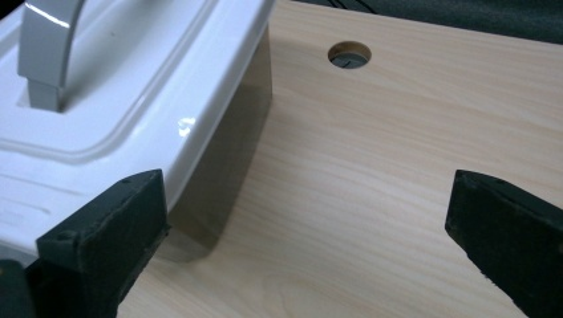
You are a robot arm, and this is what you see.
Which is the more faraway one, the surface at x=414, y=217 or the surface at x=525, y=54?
Farther: the surface at x=525, y=54
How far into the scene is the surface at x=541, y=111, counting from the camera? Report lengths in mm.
That's 268 millimetres.
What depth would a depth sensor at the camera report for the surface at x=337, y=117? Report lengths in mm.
About 288 millimetres from the camera.
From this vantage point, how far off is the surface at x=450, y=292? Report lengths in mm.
199 millimetres.
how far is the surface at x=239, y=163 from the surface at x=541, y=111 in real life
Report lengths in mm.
286 millimetres
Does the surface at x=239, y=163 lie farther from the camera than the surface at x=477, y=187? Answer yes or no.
yes
